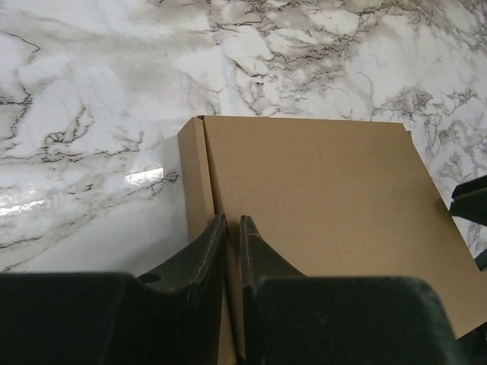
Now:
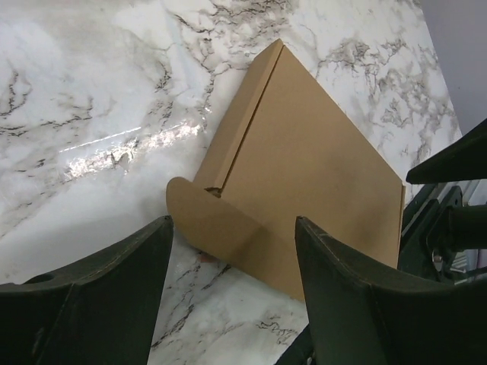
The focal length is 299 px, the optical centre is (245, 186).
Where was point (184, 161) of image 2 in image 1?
hidden
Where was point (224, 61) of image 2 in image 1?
[273, 105]
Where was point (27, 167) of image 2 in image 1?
[77, 190]
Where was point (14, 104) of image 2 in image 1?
[76, 134]
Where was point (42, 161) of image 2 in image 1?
[90, 186]
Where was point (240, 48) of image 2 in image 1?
[291, 93]
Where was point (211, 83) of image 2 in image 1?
hidden
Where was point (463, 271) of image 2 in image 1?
out of view
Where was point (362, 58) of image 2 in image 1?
[423, 107]
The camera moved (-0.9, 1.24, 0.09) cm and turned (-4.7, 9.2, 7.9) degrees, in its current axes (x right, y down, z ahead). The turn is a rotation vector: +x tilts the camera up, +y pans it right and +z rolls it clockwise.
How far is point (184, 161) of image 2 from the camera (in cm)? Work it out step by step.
Match in image 1: hidden, so can't triangulate
Depth by eye: about 18.6 cm
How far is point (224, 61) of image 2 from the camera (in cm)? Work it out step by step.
Match in image 1: (273, 105)
Lens distortion: small
With the camera's turn undone = (273, 105) rotated by (4.7, -9.2, -7.9) degrees = (212, 78)
Shift in y = 78 - 61 = 17 px
Pixels from centre = 78 - 186 = -108 px
Depth = (focal length * move down - pixels from centre * move ahead) / shift = (299 * 1.24 - (-108) * 0.09) / 17 = (370.76 - (-9.72)) / 17 = 380.48 / 17 = 22.4 cm
